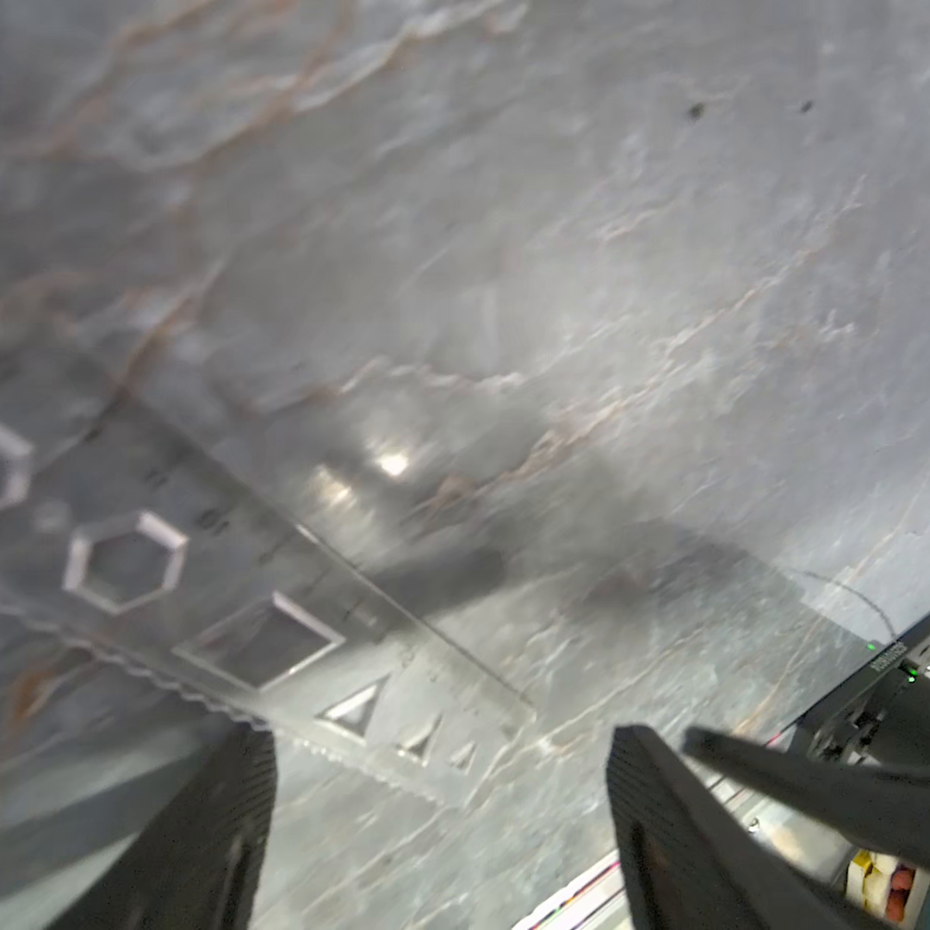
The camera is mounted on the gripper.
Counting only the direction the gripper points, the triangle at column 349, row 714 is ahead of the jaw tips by 0.01 metres.
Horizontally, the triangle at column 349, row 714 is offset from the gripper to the left.
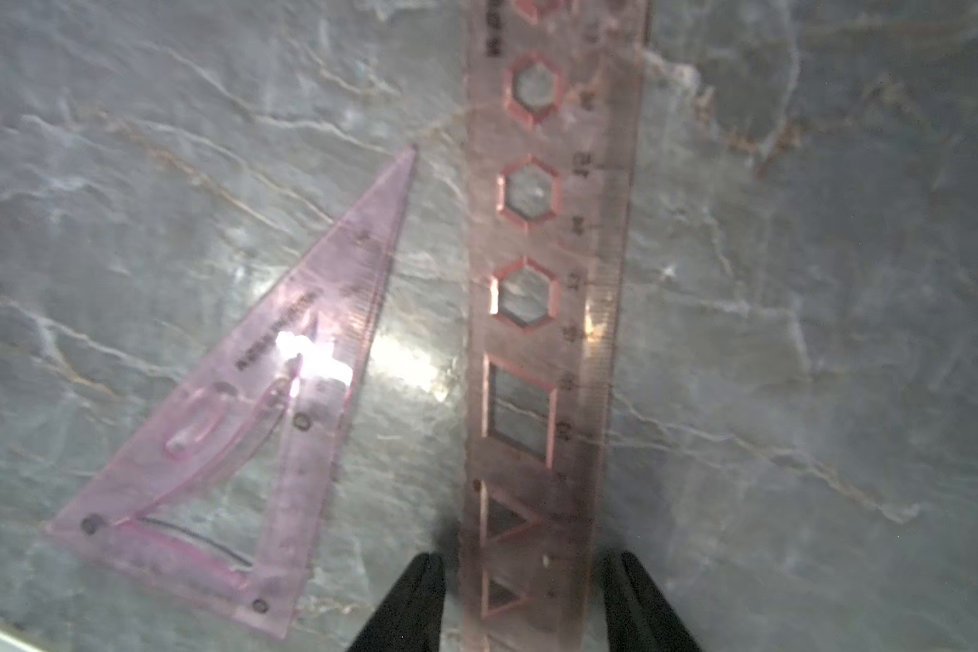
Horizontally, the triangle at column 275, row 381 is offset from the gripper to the left.
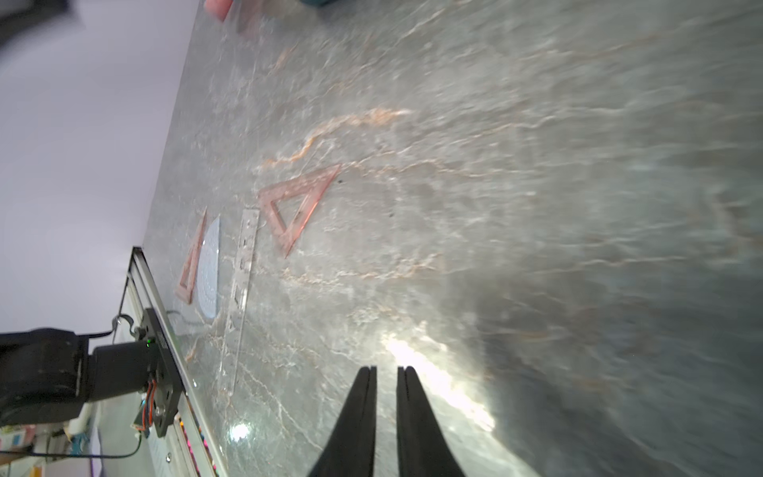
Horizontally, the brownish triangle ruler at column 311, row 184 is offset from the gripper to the left.
